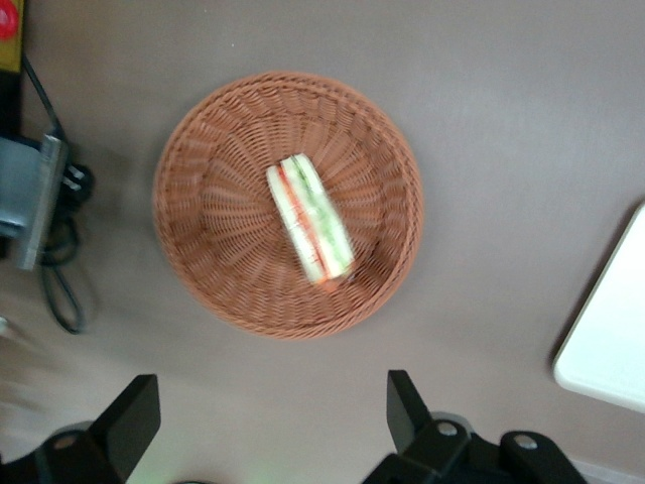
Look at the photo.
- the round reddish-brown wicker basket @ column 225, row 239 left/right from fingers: left: 10.8 centimeters
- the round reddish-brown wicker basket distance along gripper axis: 31.9 centimeters
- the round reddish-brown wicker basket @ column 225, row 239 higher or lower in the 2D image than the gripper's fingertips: higher
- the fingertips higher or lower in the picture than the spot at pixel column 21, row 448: higher
